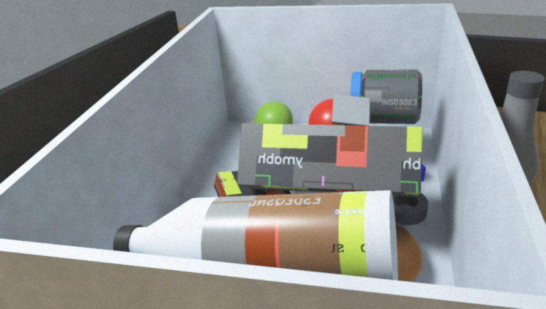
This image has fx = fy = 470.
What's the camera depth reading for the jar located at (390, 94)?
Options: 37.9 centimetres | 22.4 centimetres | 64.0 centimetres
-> 64.0 centimetres
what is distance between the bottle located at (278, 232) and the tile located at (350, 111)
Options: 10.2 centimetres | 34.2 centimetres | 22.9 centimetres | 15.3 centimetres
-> 34.2 centimetres
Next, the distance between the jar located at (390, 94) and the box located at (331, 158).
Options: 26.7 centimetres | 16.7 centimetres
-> 16.7 centimetres
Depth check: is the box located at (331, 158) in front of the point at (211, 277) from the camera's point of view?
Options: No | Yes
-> No
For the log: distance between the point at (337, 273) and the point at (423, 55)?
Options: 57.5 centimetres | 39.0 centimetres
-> 57.5 centimetres
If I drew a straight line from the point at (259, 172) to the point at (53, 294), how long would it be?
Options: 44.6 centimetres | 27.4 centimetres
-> 27.4 centimetres
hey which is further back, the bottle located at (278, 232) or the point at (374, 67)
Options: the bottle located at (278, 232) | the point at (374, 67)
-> the point at (374, 67)
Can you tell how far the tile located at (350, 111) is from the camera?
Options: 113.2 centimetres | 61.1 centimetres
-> 61.1 centimetres
